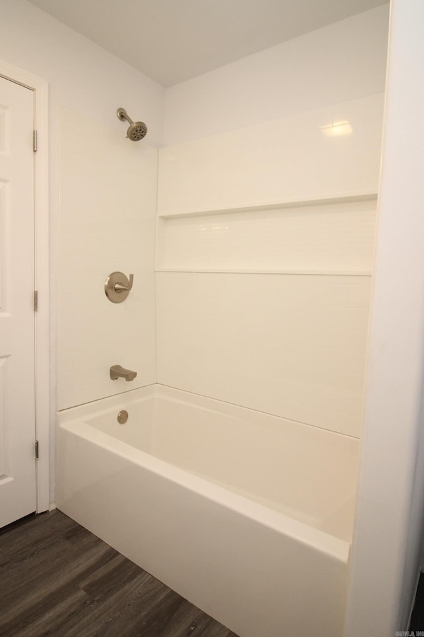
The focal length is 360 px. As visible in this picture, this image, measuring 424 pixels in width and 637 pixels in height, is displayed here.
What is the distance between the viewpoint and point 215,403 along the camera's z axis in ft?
7.24

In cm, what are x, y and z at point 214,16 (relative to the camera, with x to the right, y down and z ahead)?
(1, -146, 175)

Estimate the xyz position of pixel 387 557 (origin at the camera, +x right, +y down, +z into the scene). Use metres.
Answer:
(0.44, 0.59, 0.89)

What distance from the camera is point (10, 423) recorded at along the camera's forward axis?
1.79 m

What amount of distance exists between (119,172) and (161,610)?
2.16 metres

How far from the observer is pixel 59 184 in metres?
1.87

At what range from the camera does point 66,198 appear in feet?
6.25

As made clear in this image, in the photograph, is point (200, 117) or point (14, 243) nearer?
point (14, 243)

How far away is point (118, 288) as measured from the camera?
218 centimetres

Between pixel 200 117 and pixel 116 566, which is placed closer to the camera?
pixel 116 566

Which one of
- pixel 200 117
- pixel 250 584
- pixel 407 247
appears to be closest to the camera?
pixel 407 247

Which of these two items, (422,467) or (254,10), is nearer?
(422,467)

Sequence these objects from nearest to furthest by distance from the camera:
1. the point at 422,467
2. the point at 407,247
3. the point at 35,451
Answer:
the point at 407,247 < the point at 422,467 < the point at 35,451

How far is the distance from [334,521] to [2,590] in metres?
1.43

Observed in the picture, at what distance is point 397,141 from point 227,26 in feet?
4.90

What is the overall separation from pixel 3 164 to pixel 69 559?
1829mm

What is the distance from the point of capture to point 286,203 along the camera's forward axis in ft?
6.19

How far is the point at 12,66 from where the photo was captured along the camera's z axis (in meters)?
1.64

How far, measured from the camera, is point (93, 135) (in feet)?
6.51

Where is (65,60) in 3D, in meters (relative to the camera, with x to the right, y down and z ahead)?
(-0.75, -1.33, 1.86)

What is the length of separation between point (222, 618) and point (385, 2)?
8.72 feet

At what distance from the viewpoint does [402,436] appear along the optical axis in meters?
0.86

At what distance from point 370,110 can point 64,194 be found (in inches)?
60.7
